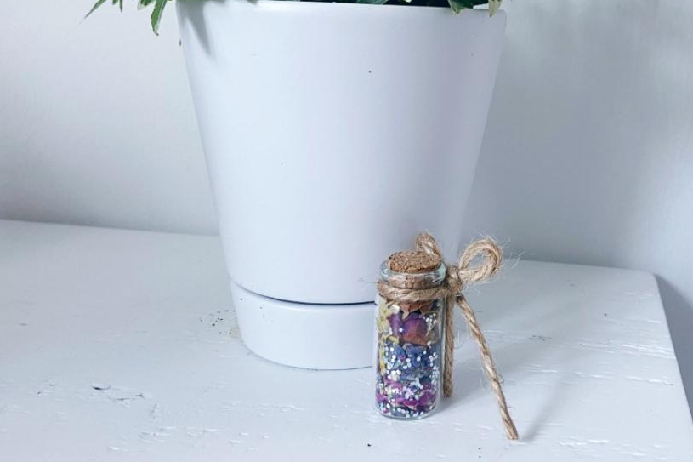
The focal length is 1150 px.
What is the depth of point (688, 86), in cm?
57.3
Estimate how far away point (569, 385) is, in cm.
45.1
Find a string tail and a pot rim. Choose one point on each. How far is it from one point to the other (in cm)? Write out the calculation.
String tail: pixel (488, 367), depth ~ 41.7 cm
Pot rim: pixel (326, 6), depth ~ 40.3 cm
Difference across the image ~ 14.1 cm
Depth difference = 41.7 - 40.3 = 1.4 cm
Total distance = sqrt(difference across the image**2 + depth difference**2) = sqrt(14.1**2 + 1.4**2) = 14.2 cm
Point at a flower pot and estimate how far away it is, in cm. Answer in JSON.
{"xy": [332, 154], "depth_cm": 42.1}
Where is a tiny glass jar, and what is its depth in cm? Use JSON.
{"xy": [409, 339], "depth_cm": 41.3}
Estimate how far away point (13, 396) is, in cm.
42.6
